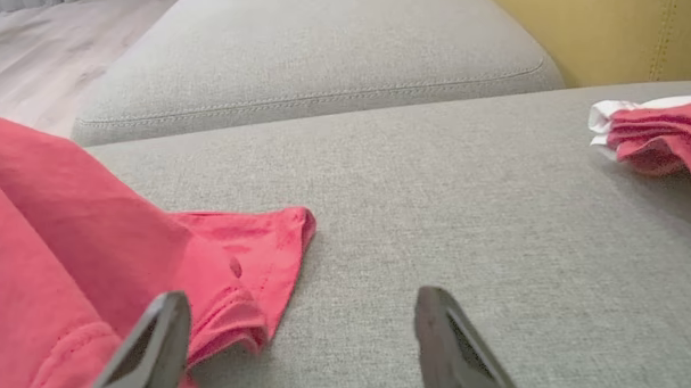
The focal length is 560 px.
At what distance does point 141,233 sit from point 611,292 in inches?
7.10

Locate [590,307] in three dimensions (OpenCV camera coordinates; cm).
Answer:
(9.1, 4.3, 21.4)

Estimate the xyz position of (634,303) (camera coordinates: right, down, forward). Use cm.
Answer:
(10.7, 4.1, 21.4)

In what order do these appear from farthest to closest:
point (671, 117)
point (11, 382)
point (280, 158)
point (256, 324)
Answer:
point (280, 158) → point (671, 117) → point (256, 324) → point (11, 382)

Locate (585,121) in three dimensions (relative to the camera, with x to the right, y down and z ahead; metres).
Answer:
(0.148, -0.044, 0.368)

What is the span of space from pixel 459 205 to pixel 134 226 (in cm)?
15.3

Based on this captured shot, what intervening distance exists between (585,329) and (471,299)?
41mm

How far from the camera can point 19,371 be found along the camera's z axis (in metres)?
0.13

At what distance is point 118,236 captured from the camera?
198 mm

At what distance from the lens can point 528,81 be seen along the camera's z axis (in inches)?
23.49

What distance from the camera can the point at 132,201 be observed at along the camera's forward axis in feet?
0.68

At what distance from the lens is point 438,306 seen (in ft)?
0.32

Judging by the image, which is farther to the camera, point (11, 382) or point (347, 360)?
point (347, 360)

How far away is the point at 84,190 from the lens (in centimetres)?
19.1

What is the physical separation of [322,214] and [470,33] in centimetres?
44.1

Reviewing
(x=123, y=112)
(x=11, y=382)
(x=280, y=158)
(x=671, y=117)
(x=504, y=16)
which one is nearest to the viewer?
(x=11, y=382)

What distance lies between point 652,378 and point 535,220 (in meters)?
0.09

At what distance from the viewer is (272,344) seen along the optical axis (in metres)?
0.20

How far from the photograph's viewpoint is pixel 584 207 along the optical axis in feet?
0.89

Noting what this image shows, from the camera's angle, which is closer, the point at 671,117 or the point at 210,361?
the point at 210,361

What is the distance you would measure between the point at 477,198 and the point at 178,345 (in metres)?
0.21

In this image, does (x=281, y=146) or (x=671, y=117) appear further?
(x=281, y=146)

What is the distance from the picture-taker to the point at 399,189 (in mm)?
295
